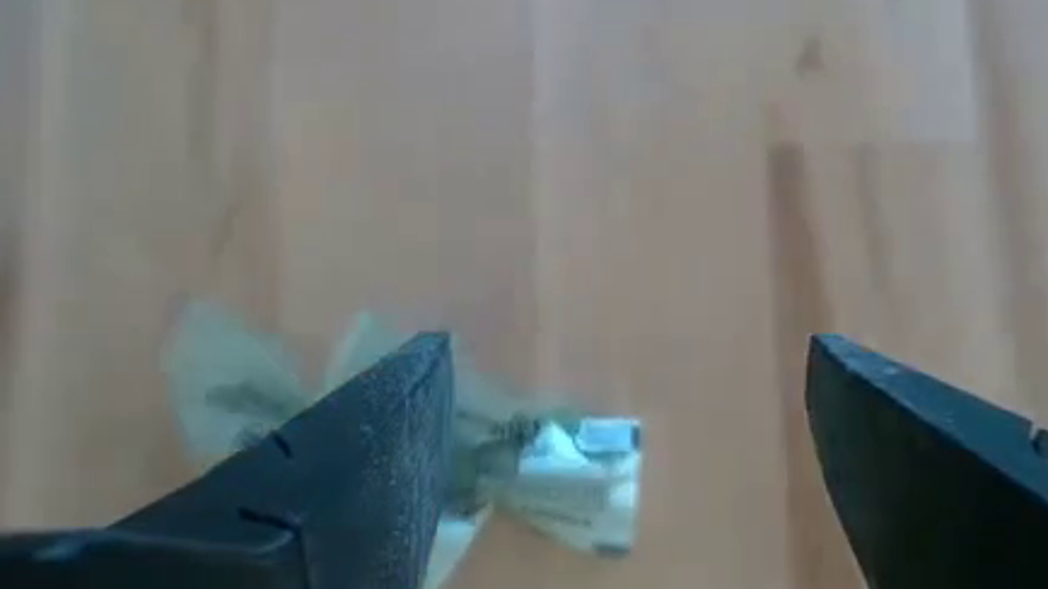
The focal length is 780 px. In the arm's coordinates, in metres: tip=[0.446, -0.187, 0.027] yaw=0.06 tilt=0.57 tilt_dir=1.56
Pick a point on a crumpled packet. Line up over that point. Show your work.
Crumpled packet: at (551, 455)
Spot straight below the gripper: (613, 370)
Gap right in the image ≈ -0.012 m
Gap up in the image ≈ -0.014 m
Image right, in the arm's axes = (cos(yaw), sin(yaw)) = (cos(0.06), sin(0.06)) = (0.998, 0.060)
Image up, in the arm's axes = (-sin(yaw), cos(yaw)) = (-0.060, 0.998)
Move = gap right × image right + gap up × image up = -0.012 × (0.998, 0.060) + (-0.014) × (-0.060, 0.998) = (-0.011, -0.015) m
New position = tip + move = (0.446, -0.187) + (-0.011, -0.015) = (0.435, -0.202) m
Length of the move = √((-0.011)² + (-0.015)²) = 0.019 m
Lined up before the move (within 0.02 m)? 0.019 < 0.02, so yes
